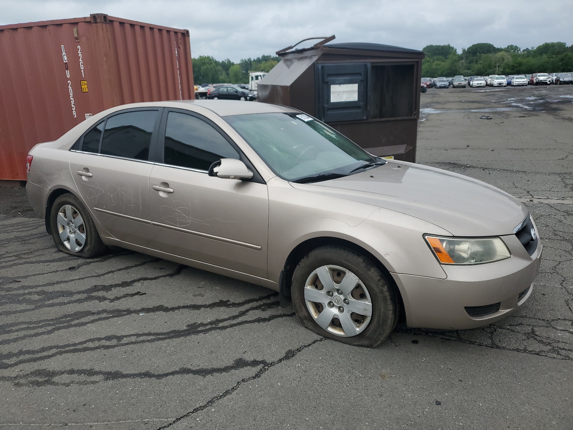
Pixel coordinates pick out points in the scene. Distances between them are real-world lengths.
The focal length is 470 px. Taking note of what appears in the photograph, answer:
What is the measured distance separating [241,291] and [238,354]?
1000 millimetres

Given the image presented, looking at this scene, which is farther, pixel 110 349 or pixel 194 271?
pixel 194 271

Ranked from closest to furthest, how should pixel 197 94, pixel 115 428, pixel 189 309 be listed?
pixel 115 428 → pixel 189 309 → pixel 197 94

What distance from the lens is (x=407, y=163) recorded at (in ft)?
14.0

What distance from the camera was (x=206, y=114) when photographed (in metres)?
3.85

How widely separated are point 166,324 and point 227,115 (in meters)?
1.71

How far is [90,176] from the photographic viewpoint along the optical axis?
14.5 feet

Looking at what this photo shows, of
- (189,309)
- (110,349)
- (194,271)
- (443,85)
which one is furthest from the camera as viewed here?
(443,85)

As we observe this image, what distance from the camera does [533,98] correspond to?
30.7 m

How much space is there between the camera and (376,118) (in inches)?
286

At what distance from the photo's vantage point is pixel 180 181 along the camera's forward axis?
149 inches

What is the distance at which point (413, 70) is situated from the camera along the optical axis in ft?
23.7

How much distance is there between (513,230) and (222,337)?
6.72ft

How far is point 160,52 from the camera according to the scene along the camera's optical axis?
8.02 meters

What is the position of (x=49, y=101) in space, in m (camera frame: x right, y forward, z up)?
(-3.82, 7.63, 1.83)

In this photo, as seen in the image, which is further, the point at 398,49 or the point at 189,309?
the point at 398,49

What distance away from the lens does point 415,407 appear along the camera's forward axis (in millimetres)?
2549

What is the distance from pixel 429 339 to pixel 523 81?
60013 millimetres

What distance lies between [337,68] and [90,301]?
4.50 metres

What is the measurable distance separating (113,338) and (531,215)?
494cm

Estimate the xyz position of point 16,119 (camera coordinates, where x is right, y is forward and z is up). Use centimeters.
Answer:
(-456, 798, 160)

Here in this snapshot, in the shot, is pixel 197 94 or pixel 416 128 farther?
pixel 197 94

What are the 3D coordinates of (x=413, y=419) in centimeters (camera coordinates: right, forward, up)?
(66, 246, -106)
